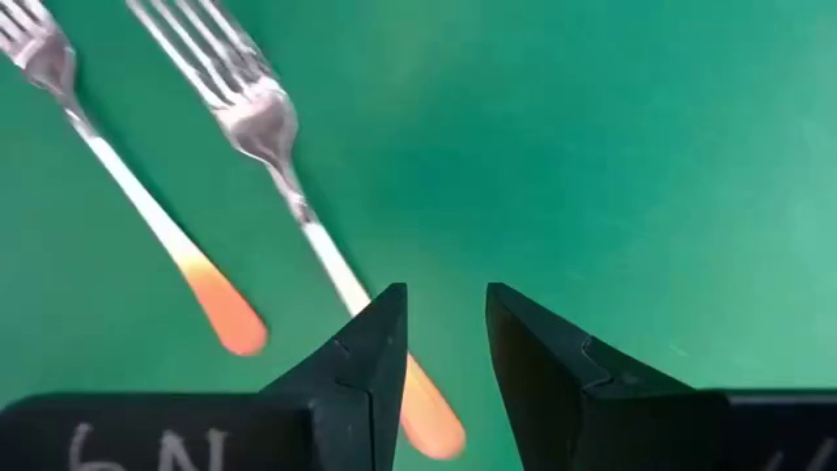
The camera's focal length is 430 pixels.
If the camera stays put, does the fork near [35, 46] need to go right or left to end up horizontally centred?
A: left
B: right
B: right

Looking at this image, is the fork near [35, 46] placed to the right or the left of the handle near [239, 327]?
A: left
B: right
A: left

Relative to where the handle near [239, 327] is in the frame, is the fork near [35, 46] up or down?
A: up
B: down
A: up

Would the fingertips end up beyond the handle near [239, 327] if the gripper moved forward exactly 75 millimeters?
A: Yes
B: No
A: Yes

